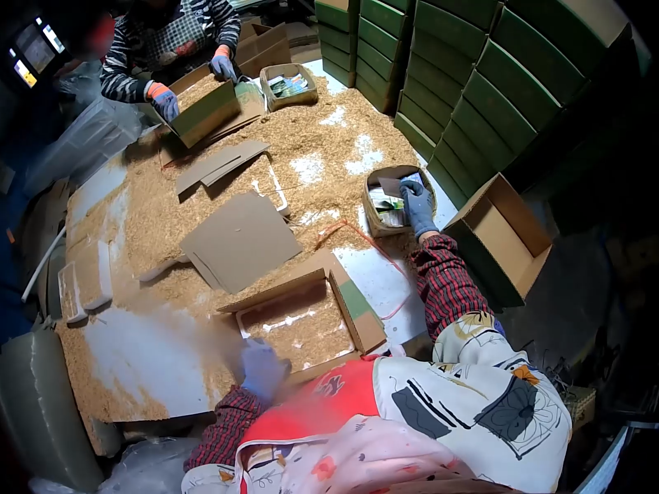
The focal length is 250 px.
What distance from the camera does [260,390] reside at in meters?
0.394

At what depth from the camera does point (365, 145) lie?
32.33 inches

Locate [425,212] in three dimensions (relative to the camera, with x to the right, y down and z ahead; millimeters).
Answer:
(207, -74, 517)

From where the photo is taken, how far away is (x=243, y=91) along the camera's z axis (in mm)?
854

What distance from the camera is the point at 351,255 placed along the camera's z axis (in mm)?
721

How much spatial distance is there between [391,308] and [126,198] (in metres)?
1.107

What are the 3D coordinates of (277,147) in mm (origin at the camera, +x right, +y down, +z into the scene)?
(-172, -337, 791)

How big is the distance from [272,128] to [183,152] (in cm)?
36.8

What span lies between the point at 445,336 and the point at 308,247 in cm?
44.9

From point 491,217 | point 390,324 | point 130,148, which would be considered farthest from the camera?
point 130,148

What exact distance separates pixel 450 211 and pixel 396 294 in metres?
0.325

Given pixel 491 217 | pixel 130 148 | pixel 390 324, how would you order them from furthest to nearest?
pixel 130 148 → pixel 390 324 → pixel 491 217

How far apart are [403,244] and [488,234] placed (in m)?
0.249

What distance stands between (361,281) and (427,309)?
0.272m

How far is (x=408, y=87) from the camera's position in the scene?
0.641m

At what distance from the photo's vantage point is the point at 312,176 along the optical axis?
2.581ft

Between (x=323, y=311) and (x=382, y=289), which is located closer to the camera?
(x=323, y=311)

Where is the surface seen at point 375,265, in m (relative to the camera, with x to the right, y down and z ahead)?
(0.131, 0.053, 0.715)

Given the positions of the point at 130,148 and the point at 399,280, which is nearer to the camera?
the point at 399,280

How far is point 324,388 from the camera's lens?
0.341 m

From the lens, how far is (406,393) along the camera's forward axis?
24.1 cm

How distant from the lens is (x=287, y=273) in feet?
2.253

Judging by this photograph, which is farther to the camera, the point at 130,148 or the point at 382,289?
the point at 130,148
